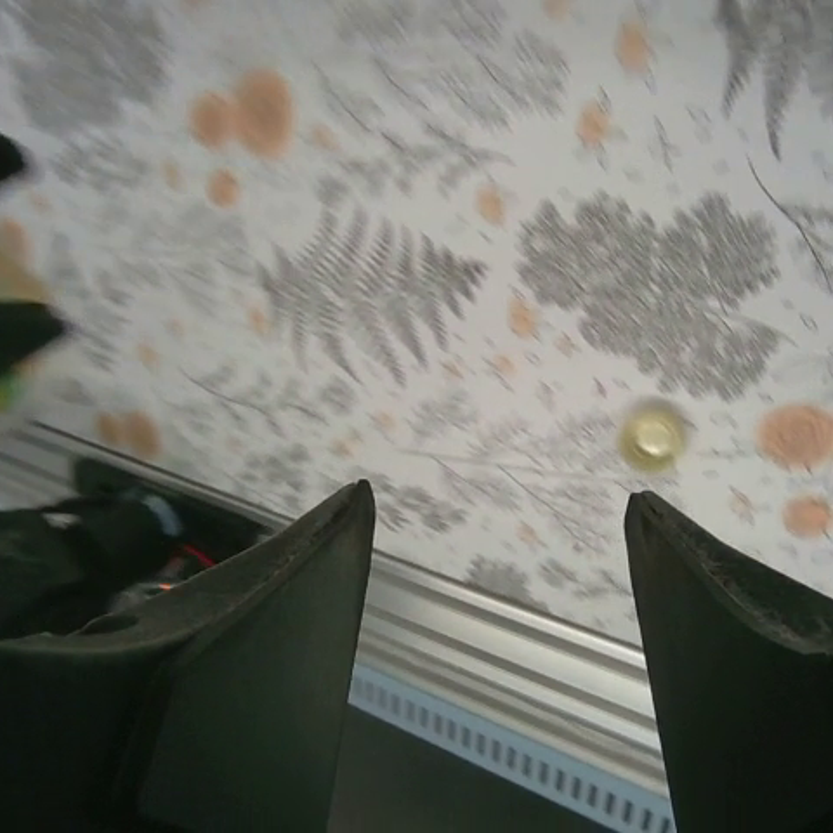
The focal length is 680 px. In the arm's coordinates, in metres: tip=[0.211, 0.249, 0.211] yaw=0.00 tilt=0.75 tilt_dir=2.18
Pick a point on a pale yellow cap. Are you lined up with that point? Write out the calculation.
Pale yellow cap: pixel (651, 436)
Spot straight below the gripper: (704, 356)
Error right in the picture: about -0.023 m
Error up in the picture: about -0.042 m
Picture right, in the arm's axes = (cos(yaw), sin(yaw)) = (cos(0.00), sin(0.00)) = (1.000, 0.000)
Picture up, in the arm's axes = (-sin(yaw), cos(yaw)) = (0.000, 1.000)
Move = error right * picture right + error up * picture up = -0.023 * (1.000, 0.000) + (-0.042) * (0.000, 1.000) = (-0.023, -0.042) m
Target = tip + move = (0.211, 0.249) + (-0.023, -0.042) = (0.188, 0.207) m
Length of the move = sqrt((-0.023)^2 + (-0.042)^2) = 0.048 m
Lined up (within 0.02 m)? 0.048 >= 0.02, so no
